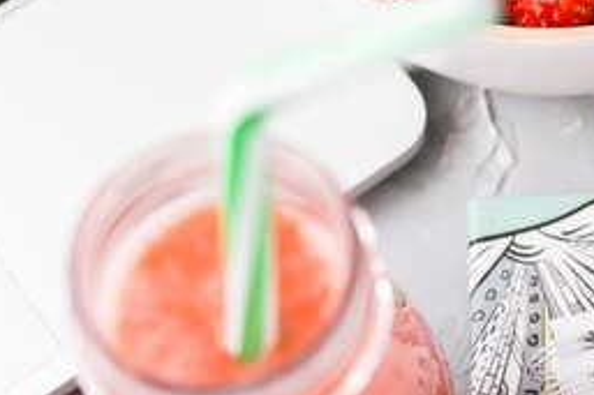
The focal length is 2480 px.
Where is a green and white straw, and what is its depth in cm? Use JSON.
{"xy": [283, 91], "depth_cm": 42.8}
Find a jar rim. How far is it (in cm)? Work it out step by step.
Pixel: (204, 169)
Opposite edges: (70, 269), (389, 287)
Size in pixels = sqrt((389 - 70)^2 + (287 - 269)^2) = 320 px
True size: about 6.2 cm
Depth = focal length * true size / size in pixels = 2480 * 6.2 / 320 = 48.0 cm
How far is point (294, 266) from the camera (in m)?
0.492
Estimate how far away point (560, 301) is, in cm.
62.7
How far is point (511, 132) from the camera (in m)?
0.657
